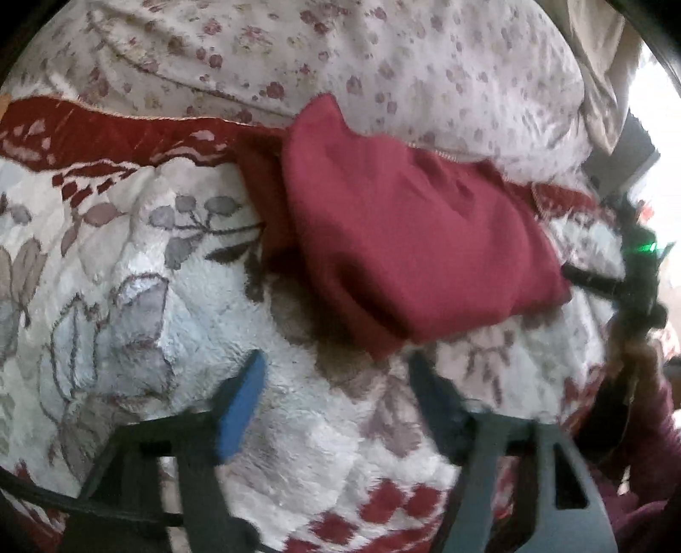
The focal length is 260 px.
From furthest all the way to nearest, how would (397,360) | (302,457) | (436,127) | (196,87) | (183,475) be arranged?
1. (436,127)
2. (196,87)
3. (397,360)
4. (302,457)
5. (183,475)

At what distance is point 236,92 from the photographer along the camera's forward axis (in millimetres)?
254

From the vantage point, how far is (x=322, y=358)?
0.461ft

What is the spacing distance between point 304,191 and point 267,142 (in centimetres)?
8.9

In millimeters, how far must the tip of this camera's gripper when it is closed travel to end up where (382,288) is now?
42

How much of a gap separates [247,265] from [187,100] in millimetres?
282

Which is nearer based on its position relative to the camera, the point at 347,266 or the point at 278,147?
the point at 347,266

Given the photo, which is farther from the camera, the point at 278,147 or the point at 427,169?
the point at 427,169

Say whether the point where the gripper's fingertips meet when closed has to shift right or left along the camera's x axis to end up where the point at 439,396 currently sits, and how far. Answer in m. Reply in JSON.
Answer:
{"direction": "right", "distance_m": 0.035}

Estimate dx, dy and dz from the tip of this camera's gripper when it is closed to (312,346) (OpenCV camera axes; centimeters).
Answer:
(-1.3, -0.1, 1.1)

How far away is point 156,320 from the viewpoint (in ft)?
0.386

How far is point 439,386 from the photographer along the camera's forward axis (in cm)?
8.0

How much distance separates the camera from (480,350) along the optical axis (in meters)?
0.181

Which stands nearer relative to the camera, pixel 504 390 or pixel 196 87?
pixel 504 390

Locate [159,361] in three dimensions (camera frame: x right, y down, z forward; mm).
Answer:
(-91, 39, 108)

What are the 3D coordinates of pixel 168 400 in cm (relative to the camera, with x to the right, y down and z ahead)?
(-8.5, 5.8, 10.3)

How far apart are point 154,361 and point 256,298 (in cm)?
6.9

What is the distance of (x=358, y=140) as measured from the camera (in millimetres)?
215

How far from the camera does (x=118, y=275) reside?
118mm

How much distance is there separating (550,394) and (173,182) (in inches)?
15.73

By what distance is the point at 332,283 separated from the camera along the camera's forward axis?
5.66 inches

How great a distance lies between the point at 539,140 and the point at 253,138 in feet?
2.208

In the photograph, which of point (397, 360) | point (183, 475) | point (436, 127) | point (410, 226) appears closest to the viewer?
point (183, 475)

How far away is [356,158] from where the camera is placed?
19.9 centimetres

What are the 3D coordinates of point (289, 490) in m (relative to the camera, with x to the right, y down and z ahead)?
(-0.025, 0.107, 0.104)

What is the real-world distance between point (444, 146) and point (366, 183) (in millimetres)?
314

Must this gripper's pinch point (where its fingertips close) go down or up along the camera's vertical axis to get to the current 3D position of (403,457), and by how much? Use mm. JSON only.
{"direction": "down", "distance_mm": 67}
